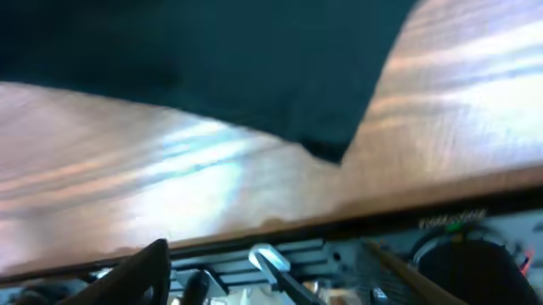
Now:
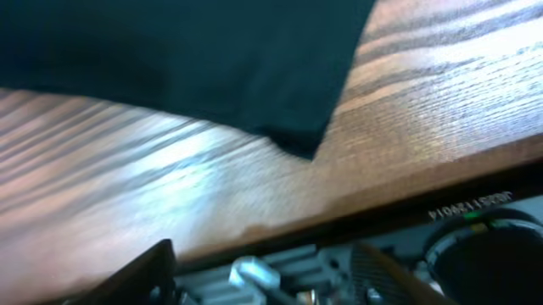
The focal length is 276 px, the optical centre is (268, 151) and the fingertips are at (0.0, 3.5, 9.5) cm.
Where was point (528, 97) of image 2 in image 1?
[504, 140]
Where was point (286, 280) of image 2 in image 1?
[295, 267]
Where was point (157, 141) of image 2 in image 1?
[194, 140]
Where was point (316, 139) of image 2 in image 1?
[342, 151]
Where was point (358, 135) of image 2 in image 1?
[367, 153]
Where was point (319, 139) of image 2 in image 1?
[343, 151]
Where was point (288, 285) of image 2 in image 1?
[295, 272]
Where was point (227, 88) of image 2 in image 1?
[267, 104]
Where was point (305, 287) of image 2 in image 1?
[310, 275]
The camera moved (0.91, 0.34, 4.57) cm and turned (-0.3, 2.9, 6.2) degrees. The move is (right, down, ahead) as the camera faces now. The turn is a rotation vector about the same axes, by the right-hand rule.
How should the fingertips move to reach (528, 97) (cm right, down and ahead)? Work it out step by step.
Match in image 1: (504, 140)
Lens distortion: small
With the camera's turn undone = (504, 140) rotated by (0.3, -2.9, -6.2) degrees = (478, 115)
Parallax in x = 478 - 528 = -50 px
Pixels from centre = 478 - 268 = 210 px
Depth = (focal length × move right - pixels from centre × move ahead) / parallax = (276 × 0.91 - 210 × 4.57) / (-50) = (251.16 - 959.7) / (-50) = -708.54 / (-50) = 14.2 cm
Right of the camera = (x - centre x) × depth / focal length = (528 - 268) × 14.2 / 276 = 13.4 cm
Down from the camera = (y - centre y) × depth / focal length = (97 - 151) × 14.2 / 276 = -2.8 cm
Offset = (right, down, depth) - fingertips = (13.4, -2.8, 14.2) - (0.0, 3.5, 9.5) = (13.4, -6.3, 4.7) cm
Would closing now pinch that exact spot? no
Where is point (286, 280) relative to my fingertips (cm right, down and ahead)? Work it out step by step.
Match in image 1: (295, 267)
Lens distortion: small
With the camera's turn undone = (295, 267) rotated by (0.3, -2.9, -6.2) degrees = (293, 262)
Parallax in y = 262 - 280 = -18 px
Pixels from centre = 262 - 151 = 111 px
Depth = (focal length × move down - pixels from centre × move ahead) / parallax = (276 × 0.34 - 111 × 4.57) / (-18) = (93.84 - 507.27) / (-18) = -413.43 / (-18) = 23.0 cm
Right of the camera = (x - centre x) × depth / focal length = (286 - 268) × 23.0 / 276 = 1.5 cm
Down from the camera = (y - centre y) × depth / focal length = (280 - 151) × 23.0 / 276 = 10.8 cm
Offset = (right, down, depth) - fingertips = (1.5, 10.8, 23.0) - (0.0, 3.5, 9.5) = (1.5, 7.3, 13.5) cm
Would closing now pinch that exact spot? no
